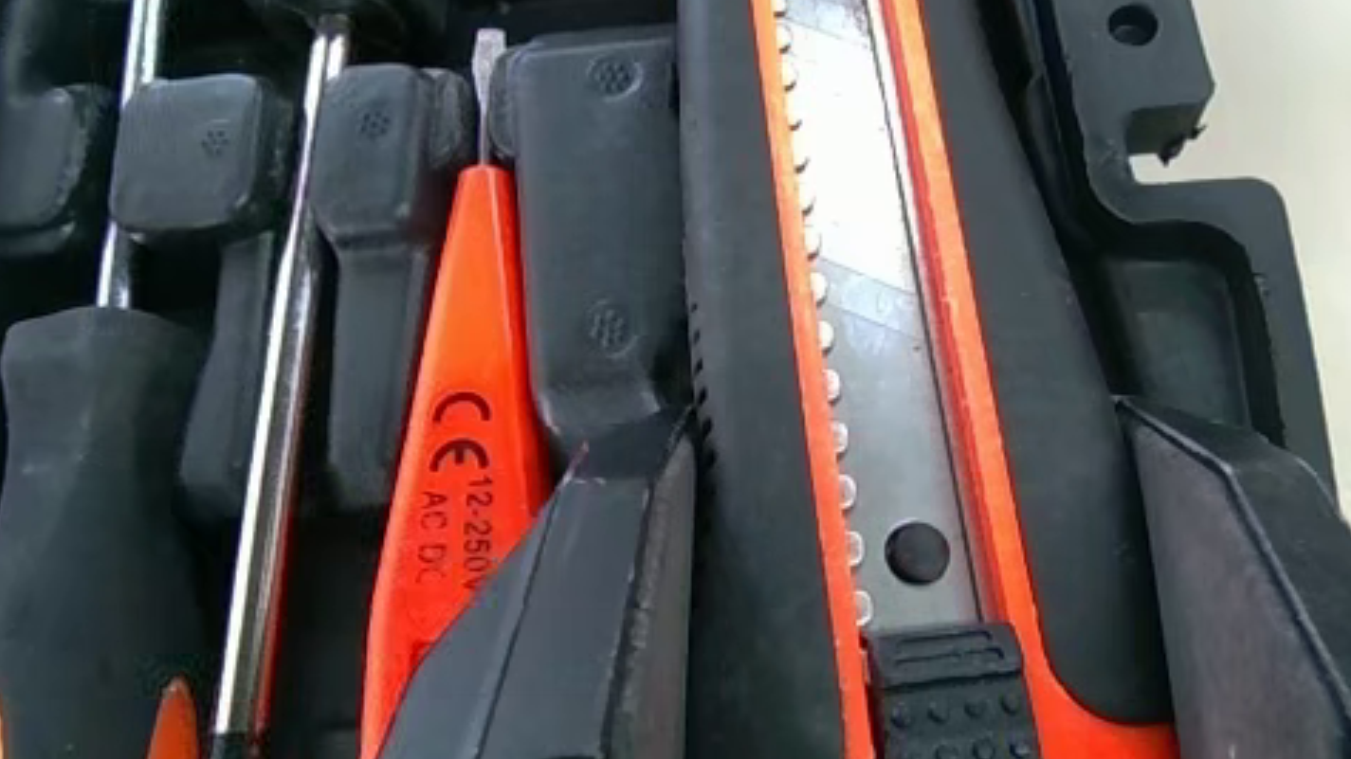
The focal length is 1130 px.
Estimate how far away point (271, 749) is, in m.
0.11
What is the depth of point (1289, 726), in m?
0.07
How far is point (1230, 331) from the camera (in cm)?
10.0
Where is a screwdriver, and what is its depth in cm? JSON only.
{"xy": [470, 487], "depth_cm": 10.5}
